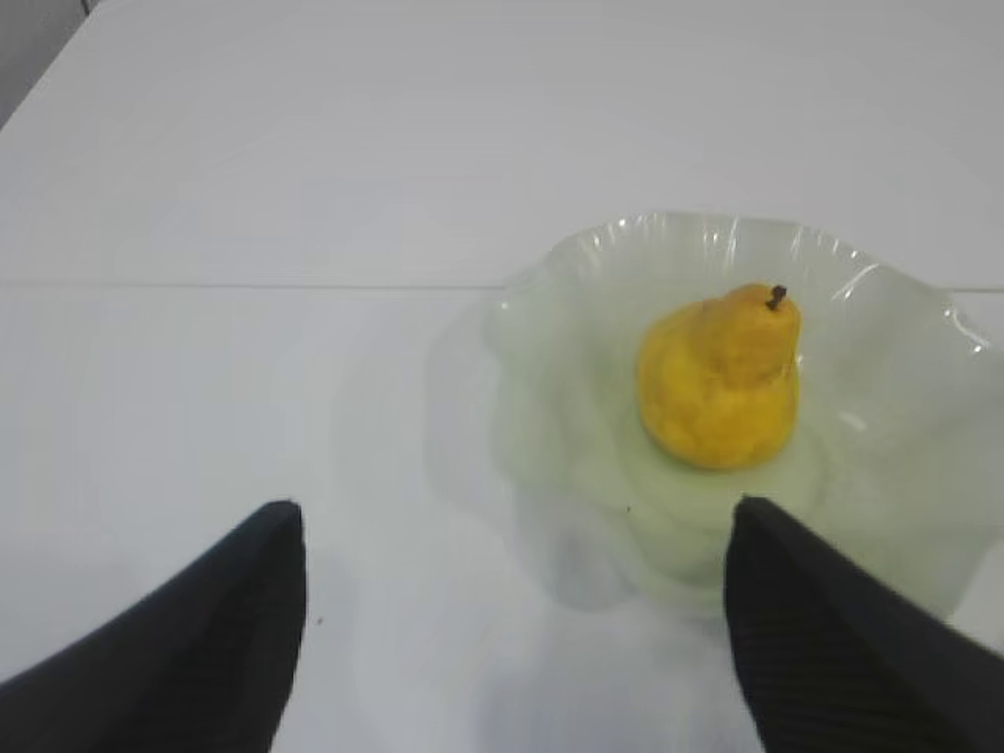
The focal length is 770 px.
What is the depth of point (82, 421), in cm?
34.2
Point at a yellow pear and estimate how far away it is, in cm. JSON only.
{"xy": [722, 378], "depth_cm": 30.5}
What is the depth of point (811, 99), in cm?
55.0
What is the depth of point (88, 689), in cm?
7.1
